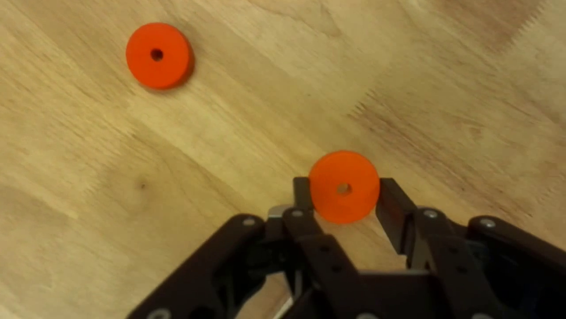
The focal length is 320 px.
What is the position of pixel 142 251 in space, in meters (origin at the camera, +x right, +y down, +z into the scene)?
(-0.091, 0.057, 0.207)

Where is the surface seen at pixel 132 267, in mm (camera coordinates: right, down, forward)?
(-97, 68, 208)

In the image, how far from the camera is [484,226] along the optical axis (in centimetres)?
11.7

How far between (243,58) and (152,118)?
0.216 feet

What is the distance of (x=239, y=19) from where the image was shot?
190mm

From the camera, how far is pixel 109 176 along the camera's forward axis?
0.658 ft

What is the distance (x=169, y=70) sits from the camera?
18.4cm

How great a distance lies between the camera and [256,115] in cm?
19.7

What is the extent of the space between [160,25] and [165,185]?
9.3 cm

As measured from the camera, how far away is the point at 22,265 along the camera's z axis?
0.207 metres

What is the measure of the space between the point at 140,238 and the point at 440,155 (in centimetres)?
19.6

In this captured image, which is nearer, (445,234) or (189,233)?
(445,234)

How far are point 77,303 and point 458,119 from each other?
0.883 feet

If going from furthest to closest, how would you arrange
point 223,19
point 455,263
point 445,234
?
point 223,19 > point 445,234 > point 455,263

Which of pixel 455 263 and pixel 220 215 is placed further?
pixel 220 215

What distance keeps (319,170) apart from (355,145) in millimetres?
47

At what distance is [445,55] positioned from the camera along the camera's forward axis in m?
0.195

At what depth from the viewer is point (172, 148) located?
0.199 metres

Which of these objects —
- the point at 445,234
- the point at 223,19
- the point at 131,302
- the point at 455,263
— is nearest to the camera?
the point at 455,263

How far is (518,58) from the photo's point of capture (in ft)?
0.644

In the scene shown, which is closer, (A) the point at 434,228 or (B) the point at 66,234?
(A) the point at 434,228

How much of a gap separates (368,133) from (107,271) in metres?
0.187

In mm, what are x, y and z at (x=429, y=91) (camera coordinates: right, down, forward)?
(88, -42, 198)
